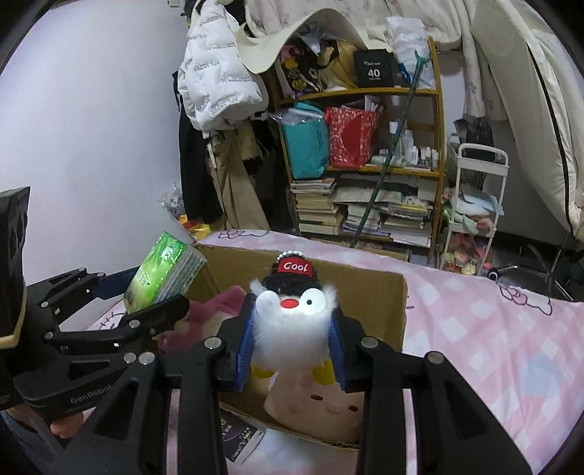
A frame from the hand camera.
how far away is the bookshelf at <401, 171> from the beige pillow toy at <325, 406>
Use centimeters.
Approx. 87.1 cm
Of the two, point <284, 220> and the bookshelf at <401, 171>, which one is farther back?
Point <284, 220>
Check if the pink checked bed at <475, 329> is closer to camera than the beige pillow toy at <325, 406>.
No
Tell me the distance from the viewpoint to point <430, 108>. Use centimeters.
Approx. 74.5 cm
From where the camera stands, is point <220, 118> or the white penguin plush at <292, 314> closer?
The white penguin plush at <292, 314>
